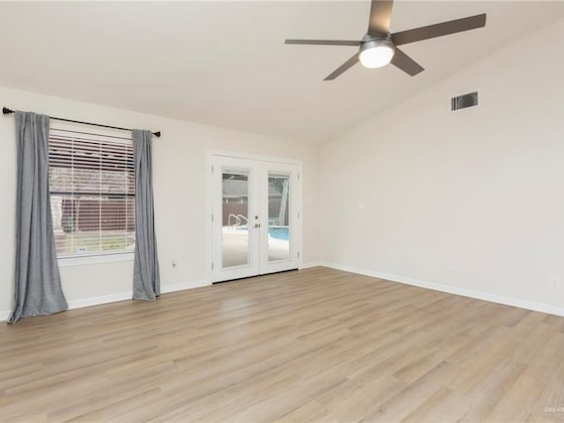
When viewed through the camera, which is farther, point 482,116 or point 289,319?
point 482,116

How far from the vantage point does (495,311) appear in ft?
12.4

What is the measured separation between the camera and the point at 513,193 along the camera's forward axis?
3.98m

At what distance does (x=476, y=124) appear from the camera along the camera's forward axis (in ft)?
14.2

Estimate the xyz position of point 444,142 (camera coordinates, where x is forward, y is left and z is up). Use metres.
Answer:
(4.67, -2.44, 1.04)

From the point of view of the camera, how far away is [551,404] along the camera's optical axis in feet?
6.54

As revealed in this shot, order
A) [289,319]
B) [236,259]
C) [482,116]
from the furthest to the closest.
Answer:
[236,259]
[482,116]
[289,319]

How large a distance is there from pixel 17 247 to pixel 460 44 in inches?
226

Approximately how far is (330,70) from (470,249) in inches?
124

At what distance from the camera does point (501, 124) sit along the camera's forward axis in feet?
13.4

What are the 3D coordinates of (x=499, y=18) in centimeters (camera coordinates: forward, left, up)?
(349, -246, 218)

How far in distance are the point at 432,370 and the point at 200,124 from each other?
437cm

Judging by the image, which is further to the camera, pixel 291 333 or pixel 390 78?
pixel 390 78

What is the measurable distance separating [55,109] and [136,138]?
3.02ft

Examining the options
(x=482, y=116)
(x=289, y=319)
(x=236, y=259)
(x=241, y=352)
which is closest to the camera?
(x=241, y=352)

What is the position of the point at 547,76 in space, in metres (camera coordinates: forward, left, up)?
(3.75, -3.22, 1.63)

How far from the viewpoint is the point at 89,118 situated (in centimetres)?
398

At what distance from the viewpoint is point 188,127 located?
480cm

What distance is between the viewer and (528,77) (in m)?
3.88

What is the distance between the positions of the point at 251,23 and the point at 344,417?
11.1 ft

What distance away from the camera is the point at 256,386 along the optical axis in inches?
86.5

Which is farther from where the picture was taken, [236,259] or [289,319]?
[236,259]

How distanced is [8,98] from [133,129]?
50.9 inches
